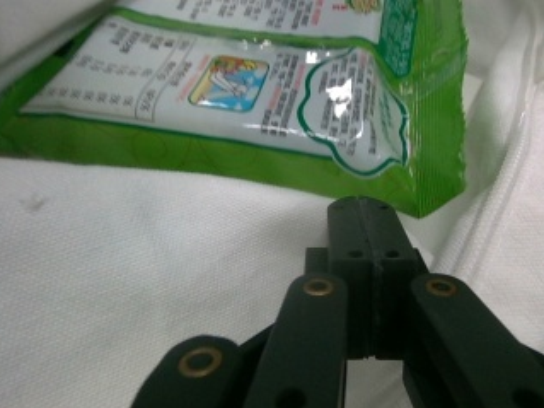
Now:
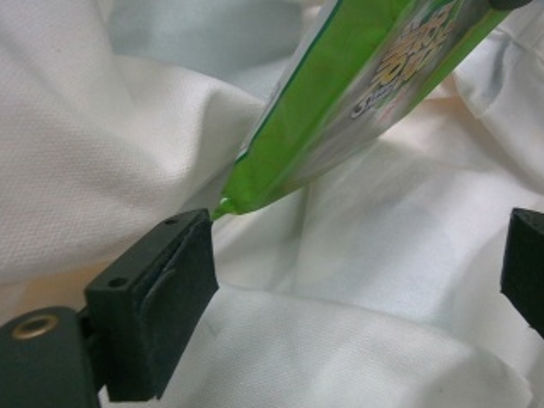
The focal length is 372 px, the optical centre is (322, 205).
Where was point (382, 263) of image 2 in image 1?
hidden
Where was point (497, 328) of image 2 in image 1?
hidden
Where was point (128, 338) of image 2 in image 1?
on the gripper
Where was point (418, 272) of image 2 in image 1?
hidden
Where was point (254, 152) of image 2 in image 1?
moved
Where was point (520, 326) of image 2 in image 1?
hidden
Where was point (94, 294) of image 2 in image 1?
on the gripper
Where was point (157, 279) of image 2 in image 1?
on the gripper
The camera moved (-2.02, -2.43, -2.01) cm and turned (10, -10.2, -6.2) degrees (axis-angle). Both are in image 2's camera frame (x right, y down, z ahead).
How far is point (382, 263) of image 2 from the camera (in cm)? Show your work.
Match in image 1: hidden, so can't triangulate
Depth ≈ 15.8 cm
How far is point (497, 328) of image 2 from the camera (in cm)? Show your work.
Match in image 1: hidden, so can't triangulate
Depth ≈ 16.0 cm
